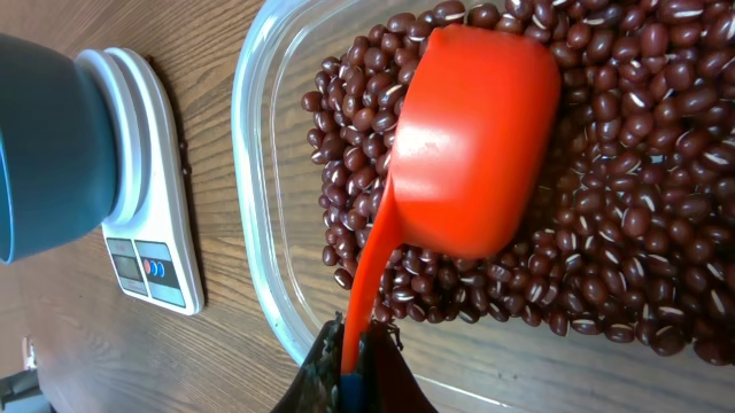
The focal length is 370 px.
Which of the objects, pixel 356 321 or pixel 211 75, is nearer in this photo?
pixel 356 321

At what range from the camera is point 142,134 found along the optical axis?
0.269 m

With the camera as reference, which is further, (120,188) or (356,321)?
(120,188)

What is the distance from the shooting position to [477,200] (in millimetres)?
87

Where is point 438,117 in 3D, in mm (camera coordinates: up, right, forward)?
(21, 17, 88)

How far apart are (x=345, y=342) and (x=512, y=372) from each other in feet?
0.340

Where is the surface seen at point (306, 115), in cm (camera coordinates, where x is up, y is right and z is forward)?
(4.9, -3.2, 20.3)

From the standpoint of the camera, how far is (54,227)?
0.249m

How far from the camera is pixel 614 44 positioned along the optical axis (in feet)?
0.293

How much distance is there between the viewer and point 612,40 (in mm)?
89

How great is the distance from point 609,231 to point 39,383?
1191mm

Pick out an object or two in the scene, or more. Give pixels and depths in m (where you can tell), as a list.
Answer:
- scale [149,230]: 0.297 m
- orange scoop [477,137]: 0.084 m
- clear tub [246,172]
- bowl [46,149]: 0.228 m

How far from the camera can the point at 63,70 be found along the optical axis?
0.252 metres

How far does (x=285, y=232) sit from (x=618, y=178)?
0.175 m

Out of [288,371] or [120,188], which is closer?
[288,371]

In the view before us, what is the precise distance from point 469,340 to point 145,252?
27.9cm

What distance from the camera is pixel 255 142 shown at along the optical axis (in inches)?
4.59

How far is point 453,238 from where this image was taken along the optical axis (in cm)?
9.3
